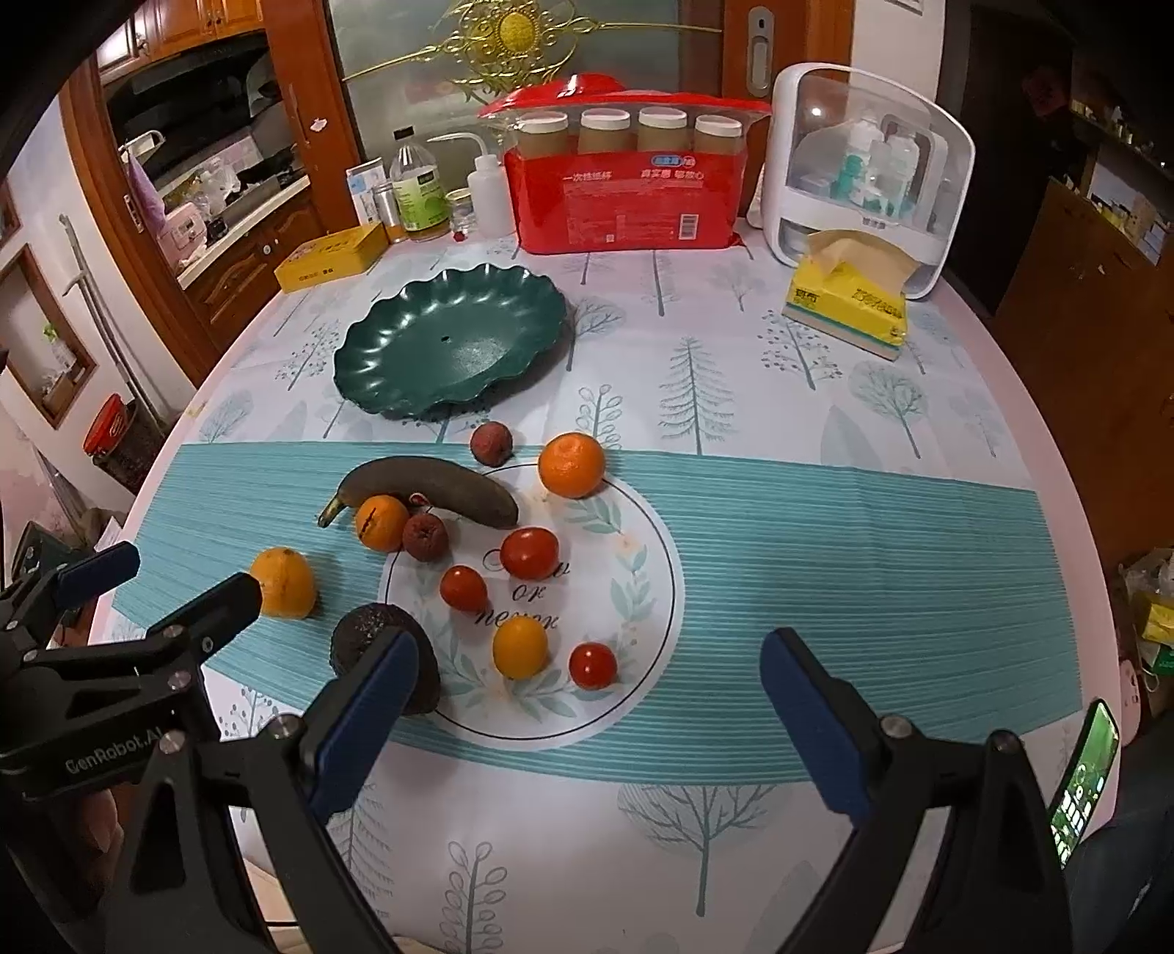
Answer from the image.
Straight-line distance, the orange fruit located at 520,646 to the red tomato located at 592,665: 4.0 centimeters.
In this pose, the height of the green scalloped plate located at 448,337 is 2.0 centimeters.
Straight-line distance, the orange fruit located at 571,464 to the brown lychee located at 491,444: 6.5 centimeters.
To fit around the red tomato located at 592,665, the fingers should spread 2.6 centimeters.
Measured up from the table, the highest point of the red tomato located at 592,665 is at 2.1 centimeters.
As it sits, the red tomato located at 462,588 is 2.3 centimeters tall.
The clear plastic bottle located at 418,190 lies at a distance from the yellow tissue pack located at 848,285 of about 58.2 centimeters.
